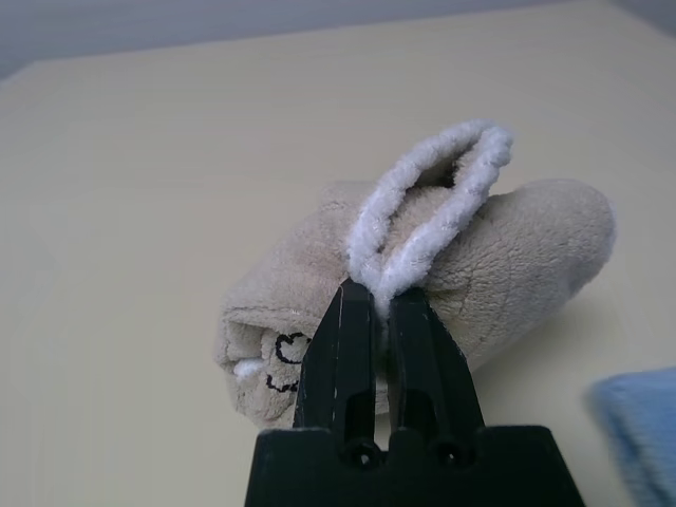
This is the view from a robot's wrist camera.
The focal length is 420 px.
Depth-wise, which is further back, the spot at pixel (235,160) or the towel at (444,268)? spot at pixel (235,160)
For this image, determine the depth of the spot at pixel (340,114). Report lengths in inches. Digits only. 20.1
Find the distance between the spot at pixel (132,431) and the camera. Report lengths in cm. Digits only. 23.3
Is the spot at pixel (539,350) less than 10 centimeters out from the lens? No
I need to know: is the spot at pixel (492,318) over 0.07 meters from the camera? Yes
